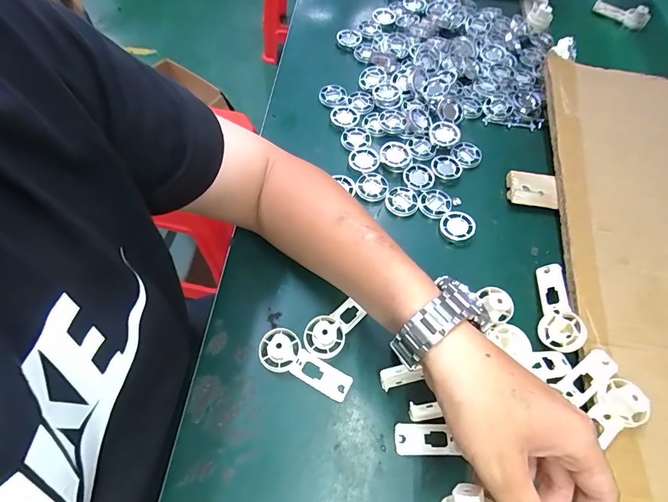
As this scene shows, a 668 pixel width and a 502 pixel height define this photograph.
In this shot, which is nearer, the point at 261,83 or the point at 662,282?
the point at 662,282

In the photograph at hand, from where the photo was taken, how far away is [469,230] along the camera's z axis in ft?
1.388

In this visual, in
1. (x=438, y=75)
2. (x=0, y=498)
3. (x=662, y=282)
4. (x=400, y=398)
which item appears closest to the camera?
(x=0, y=498)

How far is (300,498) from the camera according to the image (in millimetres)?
311

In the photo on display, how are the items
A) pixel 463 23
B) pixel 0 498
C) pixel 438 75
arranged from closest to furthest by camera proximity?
pixel 0 498
pixel 438 75
pixel 463 23

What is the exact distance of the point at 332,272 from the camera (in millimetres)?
309

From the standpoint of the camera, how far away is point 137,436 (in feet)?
0.974

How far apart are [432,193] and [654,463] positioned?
327 mm

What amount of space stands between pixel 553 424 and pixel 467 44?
0.537 m

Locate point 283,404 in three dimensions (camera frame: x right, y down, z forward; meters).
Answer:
(-0.047, 0.142, 0.343)

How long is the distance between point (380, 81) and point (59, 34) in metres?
0.410

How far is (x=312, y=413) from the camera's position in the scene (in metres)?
0.340

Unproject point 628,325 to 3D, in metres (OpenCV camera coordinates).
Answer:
(0.305, 0.077, 0.380)

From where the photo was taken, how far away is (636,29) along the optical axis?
700mm

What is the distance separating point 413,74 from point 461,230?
247 mm

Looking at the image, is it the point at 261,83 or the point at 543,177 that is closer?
the point at 543,177

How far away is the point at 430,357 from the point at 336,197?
0.517 feet

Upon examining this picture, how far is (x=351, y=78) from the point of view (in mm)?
545

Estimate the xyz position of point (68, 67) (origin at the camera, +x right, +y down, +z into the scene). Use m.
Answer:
(-0.150, -0.104, 0.210)

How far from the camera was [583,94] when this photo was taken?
0.503 metres

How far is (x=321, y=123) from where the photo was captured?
0.501 meters

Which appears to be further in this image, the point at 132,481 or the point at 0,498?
the point at 132,481

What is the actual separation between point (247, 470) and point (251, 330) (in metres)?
0.122
